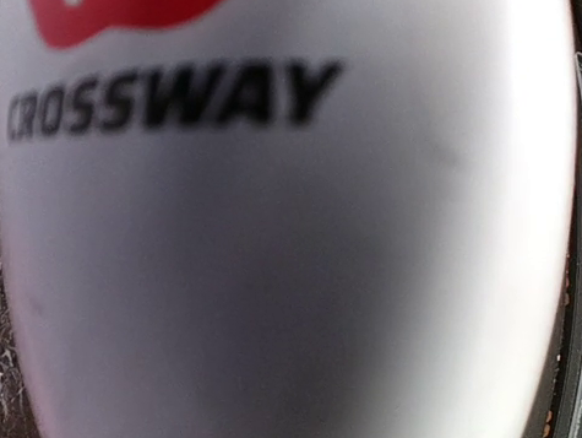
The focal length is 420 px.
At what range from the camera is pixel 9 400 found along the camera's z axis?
215mm

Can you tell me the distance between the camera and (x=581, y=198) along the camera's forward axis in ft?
0.779

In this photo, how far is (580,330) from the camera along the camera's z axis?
0.213 meters

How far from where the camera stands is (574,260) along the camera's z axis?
0.228 metres

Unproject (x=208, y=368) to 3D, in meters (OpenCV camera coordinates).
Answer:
(-0.007, 0.014, 0.037)

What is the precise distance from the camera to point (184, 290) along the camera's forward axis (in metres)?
0.037

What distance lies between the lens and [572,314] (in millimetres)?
218

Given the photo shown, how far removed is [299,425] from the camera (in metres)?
0.037

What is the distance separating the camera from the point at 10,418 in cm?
21.1

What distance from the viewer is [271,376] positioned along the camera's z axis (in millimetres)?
37

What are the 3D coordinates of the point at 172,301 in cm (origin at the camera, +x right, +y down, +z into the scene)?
(-1.1, 0.7, 3.7)

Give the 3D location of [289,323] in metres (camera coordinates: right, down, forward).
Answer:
(0.000, 0.009, 0.038)
